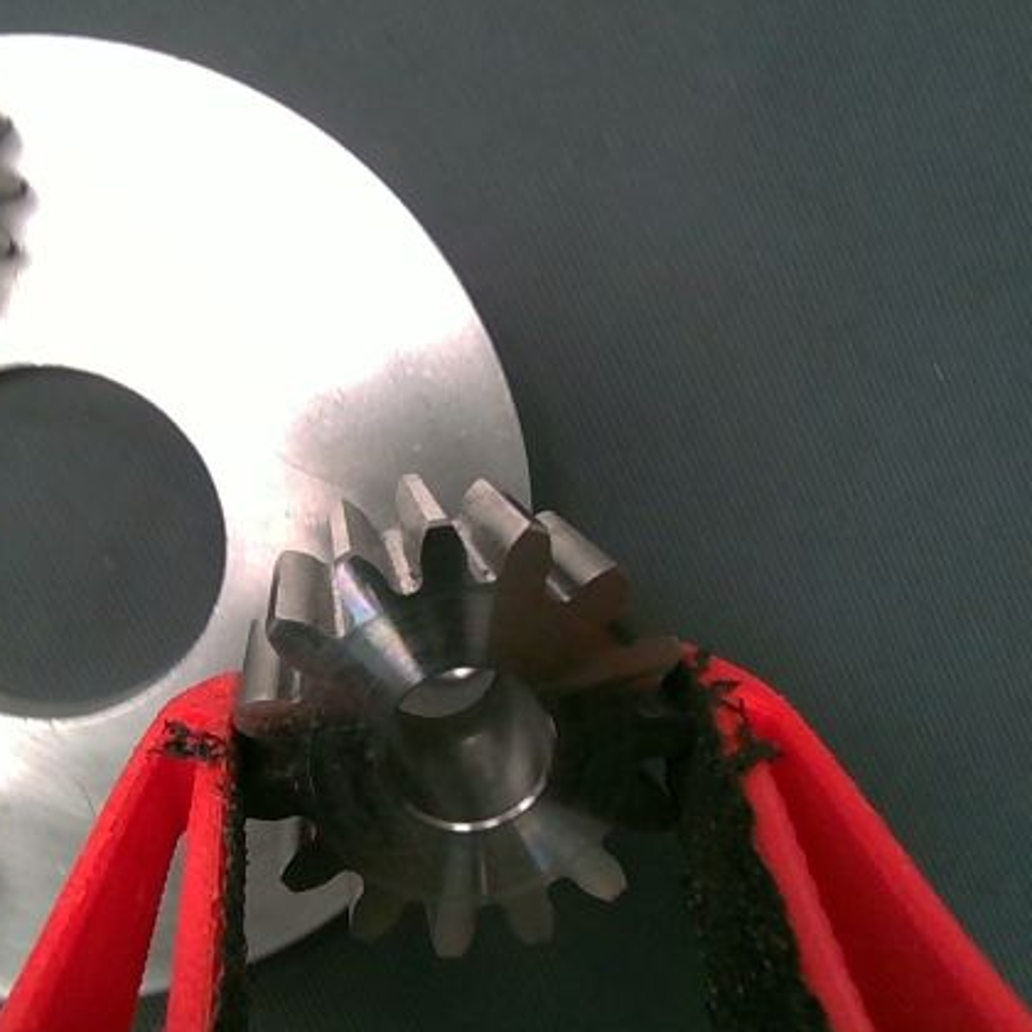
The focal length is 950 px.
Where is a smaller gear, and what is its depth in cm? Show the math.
Pixel: (416, 659)
Edges: (401, 909), (501, 494)
Apparent span = √((501 - 401)² + (909 - 494)²) = 427 px
Real span ≈ 3.9 cm
Depth = focal length × real span / apparent span = 950 × 3.9 / 427 = 8.7 cm
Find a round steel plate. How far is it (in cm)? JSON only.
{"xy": [219, 264], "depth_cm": 12.8}
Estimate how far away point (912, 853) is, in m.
0.15
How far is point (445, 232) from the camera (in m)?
0.13
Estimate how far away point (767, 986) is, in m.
0.07
